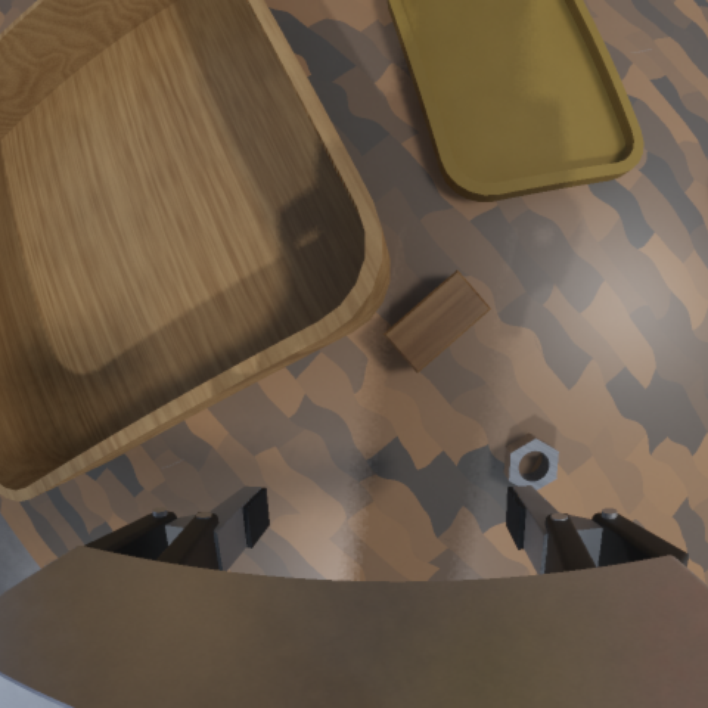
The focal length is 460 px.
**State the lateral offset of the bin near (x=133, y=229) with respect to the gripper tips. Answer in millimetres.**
152 millimetres left.

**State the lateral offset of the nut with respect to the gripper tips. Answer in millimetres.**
76 millimetres right.

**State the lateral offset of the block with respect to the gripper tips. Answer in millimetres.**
20 millimetres right.

